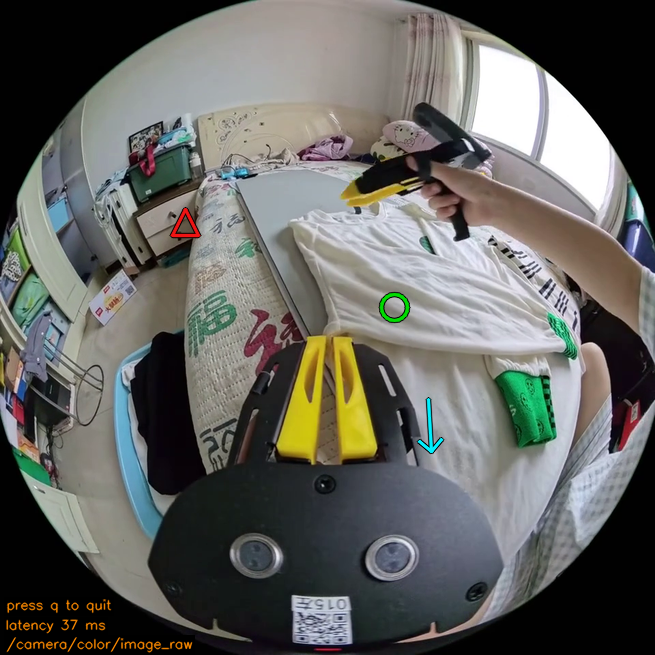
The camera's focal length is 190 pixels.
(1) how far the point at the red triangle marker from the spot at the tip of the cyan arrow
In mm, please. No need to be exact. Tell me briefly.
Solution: Around 1547 mm.
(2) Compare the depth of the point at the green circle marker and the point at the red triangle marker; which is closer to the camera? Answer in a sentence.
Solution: The point at the green circle marker is nearer the lens.
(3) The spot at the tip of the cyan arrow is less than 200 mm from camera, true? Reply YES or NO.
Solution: YES
